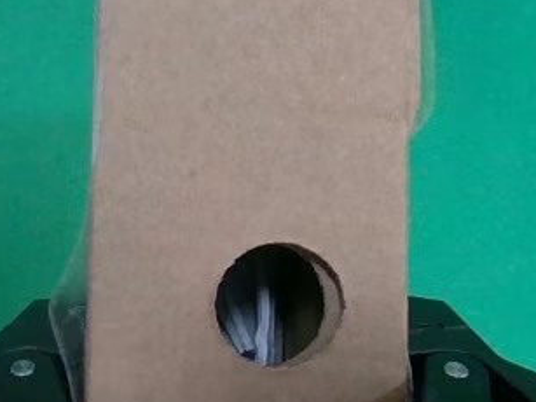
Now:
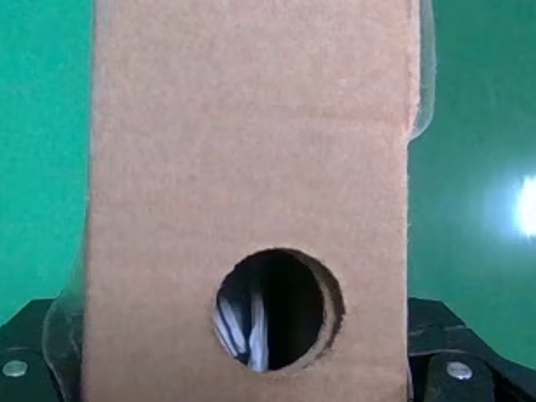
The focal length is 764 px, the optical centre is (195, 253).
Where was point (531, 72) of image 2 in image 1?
out of view
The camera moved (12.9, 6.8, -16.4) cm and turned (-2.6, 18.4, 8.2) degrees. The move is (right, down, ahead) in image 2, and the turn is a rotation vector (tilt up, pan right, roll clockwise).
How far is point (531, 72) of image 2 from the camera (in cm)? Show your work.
Same point in image 1: out of view, so can't triangulate
Estimated depth: about 62.8 cm
